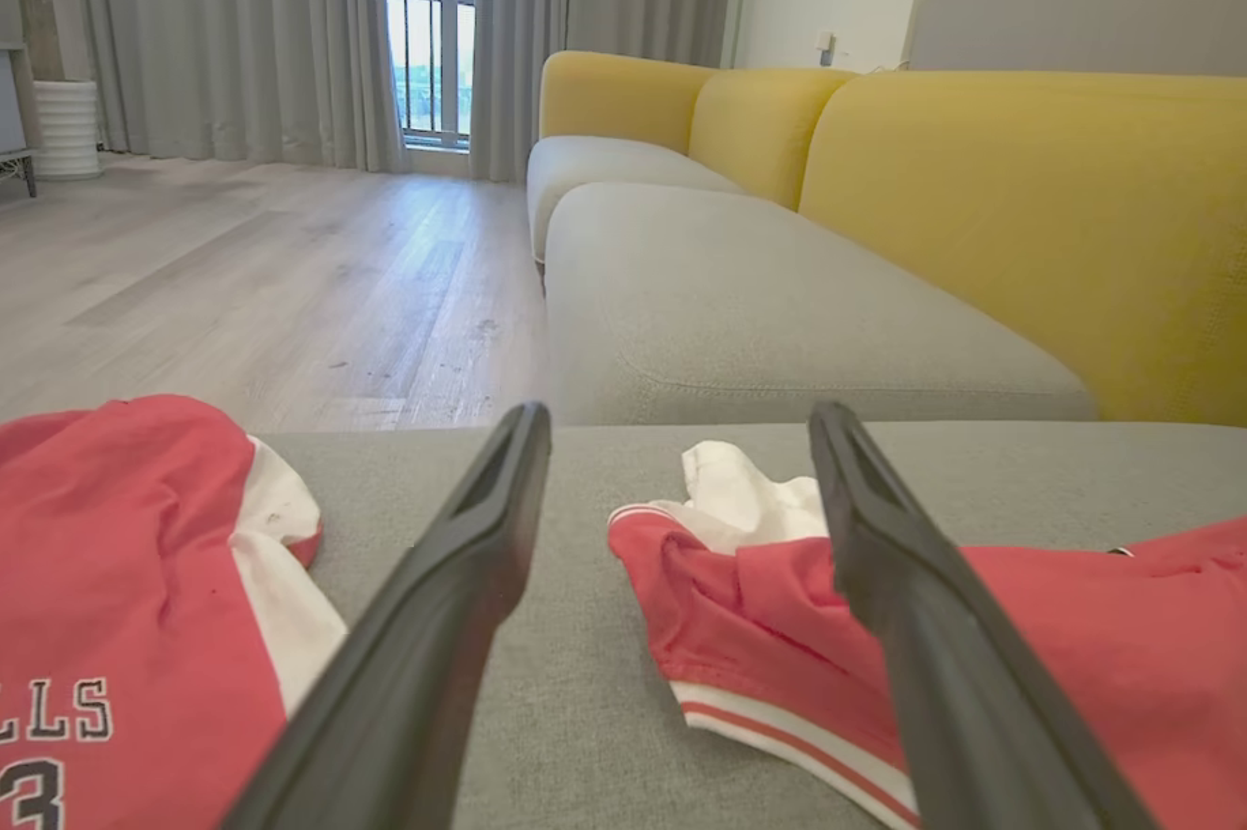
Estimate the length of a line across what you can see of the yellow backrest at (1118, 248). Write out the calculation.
Physical span ≈ 40.7 cm
Edge pixels: (1100, 404), (1140, 77)
Span in the image = √((1140 - 1100)² + (404 - 77)²) = 329 px
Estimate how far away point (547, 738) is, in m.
0.213
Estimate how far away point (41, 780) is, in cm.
17.1
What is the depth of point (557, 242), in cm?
128.2
